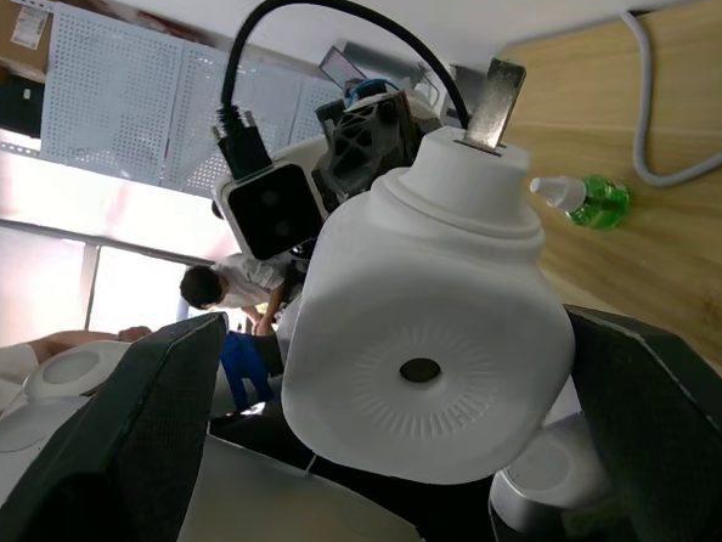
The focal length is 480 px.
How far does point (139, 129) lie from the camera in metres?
1.29

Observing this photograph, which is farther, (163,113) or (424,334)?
(163,113)

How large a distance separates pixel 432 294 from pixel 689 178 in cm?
35.1

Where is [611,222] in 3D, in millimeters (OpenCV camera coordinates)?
(208, -39, 396)

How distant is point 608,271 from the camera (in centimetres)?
40.5

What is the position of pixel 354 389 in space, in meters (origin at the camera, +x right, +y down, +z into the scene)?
(-0.001, 0.024, 0.097)

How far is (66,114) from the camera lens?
4.088 feet

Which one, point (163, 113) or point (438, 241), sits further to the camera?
point (163, 113)

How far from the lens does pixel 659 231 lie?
1.191 feet

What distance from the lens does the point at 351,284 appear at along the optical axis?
0.280 ft

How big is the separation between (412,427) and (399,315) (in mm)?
29

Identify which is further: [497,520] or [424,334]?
[497,520]

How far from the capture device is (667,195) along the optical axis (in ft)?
1.19

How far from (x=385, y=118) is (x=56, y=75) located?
1.36 metres

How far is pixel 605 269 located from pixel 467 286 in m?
0.38

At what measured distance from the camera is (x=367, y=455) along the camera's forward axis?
104 millimetres

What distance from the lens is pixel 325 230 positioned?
0.12m

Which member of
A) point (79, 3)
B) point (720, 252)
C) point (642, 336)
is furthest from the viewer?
point (79, 3)

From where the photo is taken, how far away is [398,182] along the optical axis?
0.314ft

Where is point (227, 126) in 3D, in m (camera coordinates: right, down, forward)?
(-0.061, -0.066, 0.216)

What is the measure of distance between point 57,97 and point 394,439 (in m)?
1.47

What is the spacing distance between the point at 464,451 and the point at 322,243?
2.17 inches

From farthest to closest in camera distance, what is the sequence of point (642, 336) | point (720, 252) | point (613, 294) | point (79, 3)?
point (79, 3)
point (613, 294)
point (720, 252)
point (642, 336)
